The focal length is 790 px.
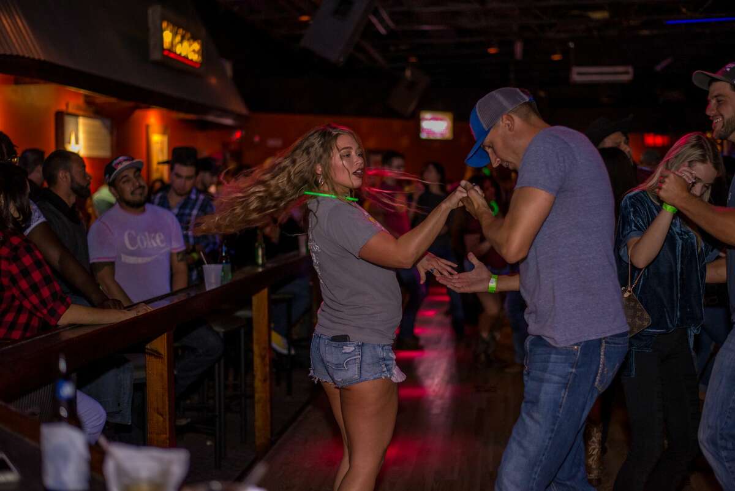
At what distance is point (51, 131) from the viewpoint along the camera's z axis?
8125mm

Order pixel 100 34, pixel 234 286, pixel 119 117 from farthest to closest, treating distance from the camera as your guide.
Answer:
pixel 119 117 > pixel 100 34 > pixel 234 286

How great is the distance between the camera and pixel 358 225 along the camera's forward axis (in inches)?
102

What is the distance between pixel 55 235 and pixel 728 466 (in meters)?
2.76

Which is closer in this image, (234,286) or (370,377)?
(370,377)

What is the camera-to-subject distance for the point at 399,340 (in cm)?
774

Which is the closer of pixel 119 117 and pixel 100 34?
pixel 100 34

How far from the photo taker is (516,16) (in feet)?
40.3

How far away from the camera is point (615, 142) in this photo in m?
4.08

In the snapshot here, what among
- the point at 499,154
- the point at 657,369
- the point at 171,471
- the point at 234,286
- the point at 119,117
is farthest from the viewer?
the point at 119,117

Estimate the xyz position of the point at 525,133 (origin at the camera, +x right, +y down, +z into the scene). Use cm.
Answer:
(48, -34, 243)

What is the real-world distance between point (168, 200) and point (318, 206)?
387cm

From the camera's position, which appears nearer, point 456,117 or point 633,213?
point 633,213

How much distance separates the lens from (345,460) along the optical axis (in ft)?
9.26

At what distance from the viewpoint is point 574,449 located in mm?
2568

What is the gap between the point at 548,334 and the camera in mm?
2307

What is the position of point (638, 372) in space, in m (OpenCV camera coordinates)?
(1.01, 0.47, 2.97)

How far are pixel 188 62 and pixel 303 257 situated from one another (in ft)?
15.1

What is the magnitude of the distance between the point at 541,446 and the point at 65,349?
4.80 ft

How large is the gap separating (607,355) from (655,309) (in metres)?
0.75

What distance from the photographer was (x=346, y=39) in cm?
895

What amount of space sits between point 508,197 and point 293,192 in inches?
233

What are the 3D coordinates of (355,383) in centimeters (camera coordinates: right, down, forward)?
(-4, 46, 263)
